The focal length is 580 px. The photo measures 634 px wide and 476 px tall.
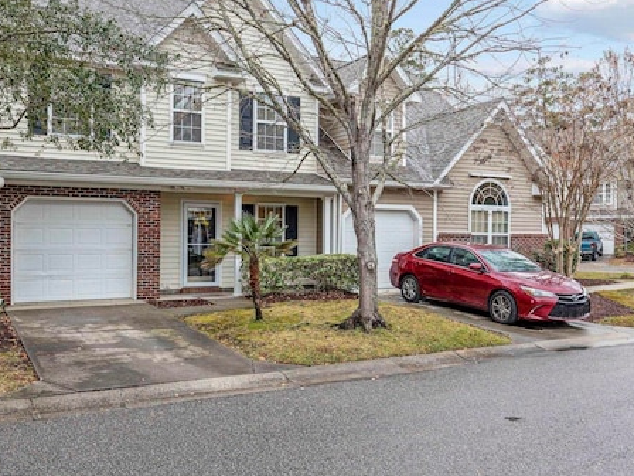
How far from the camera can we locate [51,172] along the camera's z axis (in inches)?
464

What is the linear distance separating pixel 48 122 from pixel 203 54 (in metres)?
7.48

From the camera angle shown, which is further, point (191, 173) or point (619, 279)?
point (619, 279)

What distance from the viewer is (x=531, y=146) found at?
664 inches

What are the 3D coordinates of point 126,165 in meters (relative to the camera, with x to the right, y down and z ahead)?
(-4.47, -1.71, 13.29)

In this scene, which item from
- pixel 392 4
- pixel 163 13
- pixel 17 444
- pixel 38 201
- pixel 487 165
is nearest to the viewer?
pixel 17 444

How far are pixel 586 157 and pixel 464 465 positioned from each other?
507 inches

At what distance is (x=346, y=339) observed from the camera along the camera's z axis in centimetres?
918

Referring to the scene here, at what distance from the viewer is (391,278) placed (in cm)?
1522

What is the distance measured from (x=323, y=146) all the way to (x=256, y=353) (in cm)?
1015

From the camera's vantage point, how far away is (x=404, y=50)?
31.7 feet

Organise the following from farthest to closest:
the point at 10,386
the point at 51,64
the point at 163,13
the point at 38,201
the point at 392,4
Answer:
the point at 163,13 > the point at 38,201 > the point at 392,4 > the point at 51,64 > the point at 10,386

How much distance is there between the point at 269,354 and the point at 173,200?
7.50 meters

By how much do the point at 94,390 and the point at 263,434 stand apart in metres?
2.32

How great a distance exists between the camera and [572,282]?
12.1 metres

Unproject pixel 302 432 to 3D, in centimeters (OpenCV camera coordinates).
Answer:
(-14, 181, 536)

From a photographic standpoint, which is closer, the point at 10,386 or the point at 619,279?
the point at 10,386

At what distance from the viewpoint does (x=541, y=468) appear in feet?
15.3

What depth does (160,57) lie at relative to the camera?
324 inches

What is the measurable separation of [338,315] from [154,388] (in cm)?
521

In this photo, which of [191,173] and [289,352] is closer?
[289,352]

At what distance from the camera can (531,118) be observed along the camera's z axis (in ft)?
53.1

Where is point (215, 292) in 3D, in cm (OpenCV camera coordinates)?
(-269, 144, 1510)
